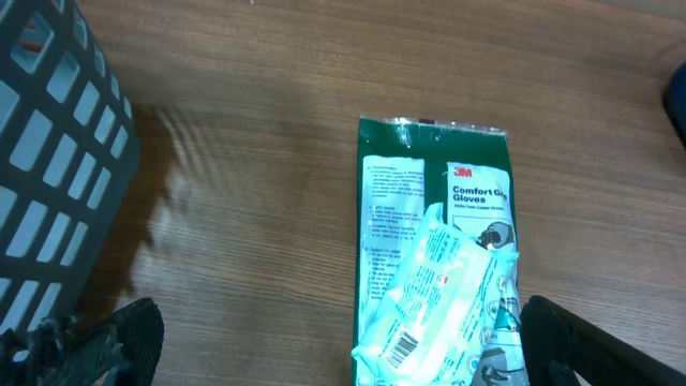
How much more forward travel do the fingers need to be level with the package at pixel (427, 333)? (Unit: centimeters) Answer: 9cm
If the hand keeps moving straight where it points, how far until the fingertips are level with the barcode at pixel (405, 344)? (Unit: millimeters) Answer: 88mm
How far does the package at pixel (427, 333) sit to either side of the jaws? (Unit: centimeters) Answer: 5cm right
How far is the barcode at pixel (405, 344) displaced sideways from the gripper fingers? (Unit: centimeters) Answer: 4cm right
